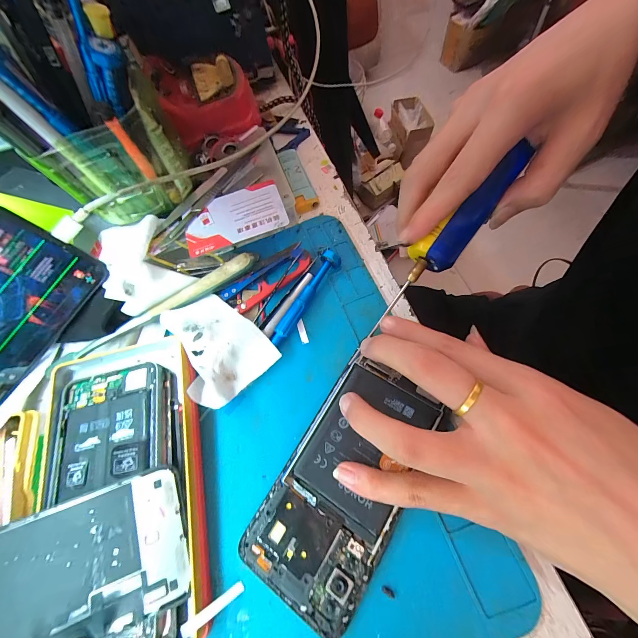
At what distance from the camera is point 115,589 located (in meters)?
0.155

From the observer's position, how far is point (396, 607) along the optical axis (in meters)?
0.155

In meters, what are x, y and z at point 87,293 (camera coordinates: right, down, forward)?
(-0.182, -0.020, 0.230)

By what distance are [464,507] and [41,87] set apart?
329mm

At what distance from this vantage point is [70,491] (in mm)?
184

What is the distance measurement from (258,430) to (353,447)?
65 mm

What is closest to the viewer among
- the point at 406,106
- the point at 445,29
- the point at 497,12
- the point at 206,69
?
the point at 206,69

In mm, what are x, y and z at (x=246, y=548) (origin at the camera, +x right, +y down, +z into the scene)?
(-42, 132, 168)

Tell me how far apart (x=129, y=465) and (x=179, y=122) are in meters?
0.280

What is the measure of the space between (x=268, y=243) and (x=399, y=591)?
25.2cm

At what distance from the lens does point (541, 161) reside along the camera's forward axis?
0.177 metres

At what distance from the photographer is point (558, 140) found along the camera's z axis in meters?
0.169

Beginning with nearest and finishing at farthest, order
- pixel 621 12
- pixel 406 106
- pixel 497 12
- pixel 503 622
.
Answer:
pixel 503 622 < pixel 621 12 < pixel 406 106 < pixel 497 12

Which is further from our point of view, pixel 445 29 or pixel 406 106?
pixel 445 29

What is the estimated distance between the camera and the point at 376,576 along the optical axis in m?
0.158

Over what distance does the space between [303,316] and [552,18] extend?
7.309ft

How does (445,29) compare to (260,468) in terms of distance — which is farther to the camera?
(445,29)

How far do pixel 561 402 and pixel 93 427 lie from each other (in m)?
0.276

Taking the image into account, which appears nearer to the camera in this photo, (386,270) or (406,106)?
(386,270)

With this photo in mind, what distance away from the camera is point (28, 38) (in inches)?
6.16

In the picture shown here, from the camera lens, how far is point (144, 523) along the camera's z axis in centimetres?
16.9

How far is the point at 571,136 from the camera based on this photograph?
16.7 cm

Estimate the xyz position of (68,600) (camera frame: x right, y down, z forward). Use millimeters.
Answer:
(-128, 144, 150)
